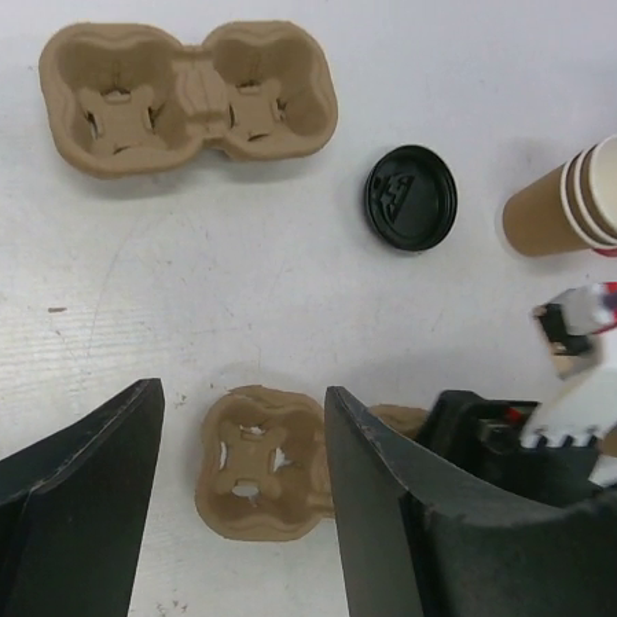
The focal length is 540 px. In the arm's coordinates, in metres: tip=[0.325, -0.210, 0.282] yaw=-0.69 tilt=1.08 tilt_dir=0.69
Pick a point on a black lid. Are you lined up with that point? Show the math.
Black lid: pixel (410, 195)
Going straight down, the gripper lands at: (132, 406)
Gap right in the picture ≈ 0.232 m
Gap up in the picture ≈ 0.192 m
Picture right, in the arm's axes = (cos(yaw), sin(yaw)) = (cos(-0.69), sin(-0.69)) = (0.771, -0.637)
Picture up, in the arm's axes = (-sin(yaw), cos(yaw)) = (0.637, 0.771)
Move = gap right × picture right + gap up × picture up = 0.232 × (0.771, -0.637) + 0.192 × (0.637, 0.771) = (0.301, 0.000) m
New position = tip + move = (0.325, -0.210) + (0.301, 0.000) = (0.626, -0.210) m
Length of the move = √(0.301² + 0.000²) = 0.301 m
Lined up (within 0.02 m)? 0.301 ≥ 0.02, so no
